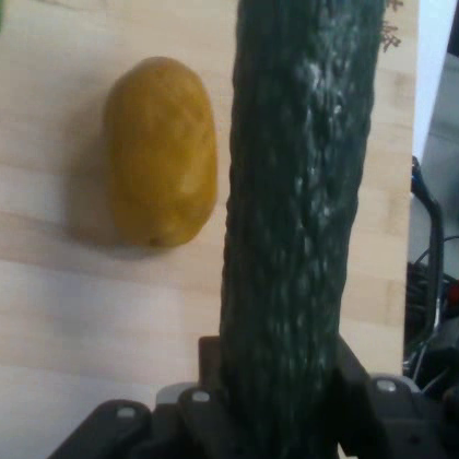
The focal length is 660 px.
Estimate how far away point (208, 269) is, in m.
0.332
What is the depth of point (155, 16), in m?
0.363
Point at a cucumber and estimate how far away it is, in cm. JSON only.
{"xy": [306, 51], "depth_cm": 13.0}
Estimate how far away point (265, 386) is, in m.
0.143
